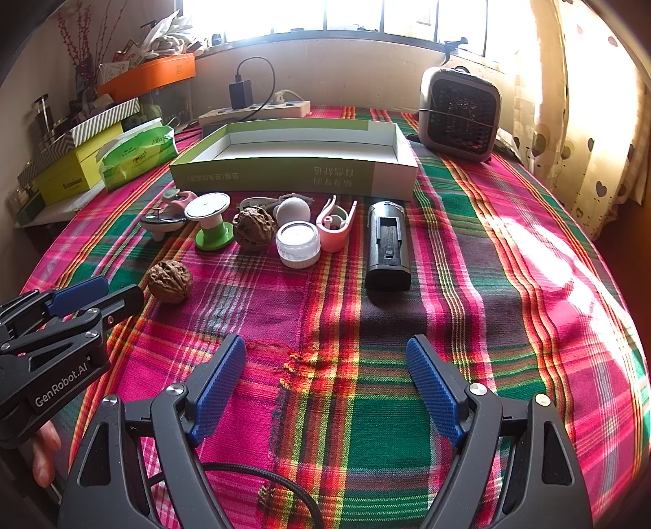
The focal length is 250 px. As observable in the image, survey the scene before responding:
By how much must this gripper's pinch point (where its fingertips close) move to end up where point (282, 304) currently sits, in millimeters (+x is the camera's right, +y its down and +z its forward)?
(-24, -19, 10)

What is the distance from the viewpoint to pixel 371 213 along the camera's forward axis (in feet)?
0.55

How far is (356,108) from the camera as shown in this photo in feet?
1.65

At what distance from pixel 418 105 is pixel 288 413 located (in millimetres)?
696

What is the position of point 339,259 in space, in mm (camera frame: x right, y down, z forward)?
(10, -9, 163)

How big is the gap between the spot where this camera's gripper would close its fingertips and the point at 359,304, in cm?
2.7

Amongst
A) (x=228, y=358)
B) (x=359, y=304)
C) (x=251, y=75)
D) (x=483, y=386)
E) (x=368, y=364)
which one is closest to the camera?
(x=483, y=386)

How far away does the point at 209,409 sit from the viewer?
0.07 meters

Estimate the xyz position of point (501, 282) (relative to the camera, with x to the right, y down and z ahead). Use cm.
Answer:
(12.6, 0.6, 14.6)

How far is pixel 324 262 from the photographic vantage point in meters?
0.16

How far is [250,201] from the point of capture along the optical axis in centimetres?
18.5

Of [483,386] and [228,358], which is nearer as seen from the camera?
[483,386]

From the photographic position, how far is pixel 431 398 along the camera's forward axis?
0.08 metres

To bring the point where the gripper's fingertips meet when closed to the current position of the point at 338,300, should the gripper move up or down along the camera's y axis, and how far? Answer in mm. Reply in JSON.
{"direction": "up", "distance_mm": 21}

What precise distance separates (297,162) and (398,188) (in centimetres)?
9.0

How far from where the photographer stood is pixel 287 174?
206 millimetres

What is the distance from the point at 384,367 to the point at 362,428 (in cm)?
3.3

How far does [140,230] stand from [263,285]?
15.7 centimetres

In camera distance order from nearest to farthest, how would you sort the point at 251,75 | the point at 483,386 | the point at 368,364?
1. the point at 483,386
2. the point at 368,364
3. the point at 251,75

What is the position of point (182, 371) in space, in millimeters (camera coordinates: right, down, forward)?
(-74, 51, 108)

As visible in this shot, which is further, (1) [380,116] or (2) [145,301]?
(1) [380,116]

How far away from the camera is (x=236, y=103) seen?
0.44 metres

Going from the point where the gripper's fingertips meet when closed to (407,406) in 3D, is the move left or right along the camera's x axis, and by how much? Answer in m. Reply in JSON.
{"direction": "right", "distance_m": 0.037}

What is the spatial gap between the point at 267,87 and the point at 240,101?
146mm

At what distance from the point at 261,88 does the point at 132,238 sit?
568mm

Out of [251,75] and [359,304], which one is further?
[251,75]

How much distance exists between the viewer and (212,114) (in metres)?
0.44
